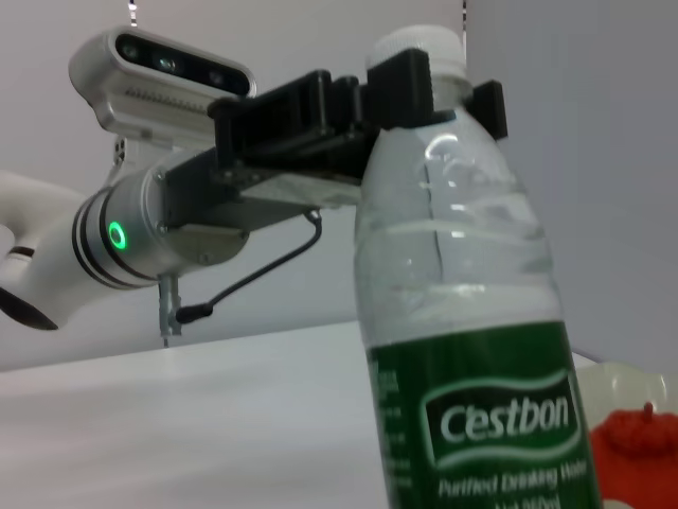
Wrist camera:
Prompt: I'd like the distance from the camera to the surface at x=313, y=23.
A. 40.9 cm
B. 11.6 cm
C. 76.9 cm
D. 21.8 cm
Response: C

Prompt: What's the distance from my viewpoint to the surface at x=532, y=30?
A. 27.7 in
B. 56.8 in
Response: A

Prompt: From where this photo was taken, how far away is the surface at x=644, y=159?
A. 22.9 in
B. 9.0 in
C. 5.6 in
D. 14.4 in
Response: A

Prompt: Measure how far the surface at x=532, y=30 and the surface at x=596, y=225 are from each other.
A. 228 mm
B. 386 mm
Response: A

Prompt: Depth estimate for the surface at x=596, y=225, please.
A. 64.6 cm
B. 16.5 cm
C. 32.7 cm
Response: A

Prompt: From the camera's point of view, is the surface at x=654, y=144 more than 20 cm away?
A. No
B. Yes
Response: B

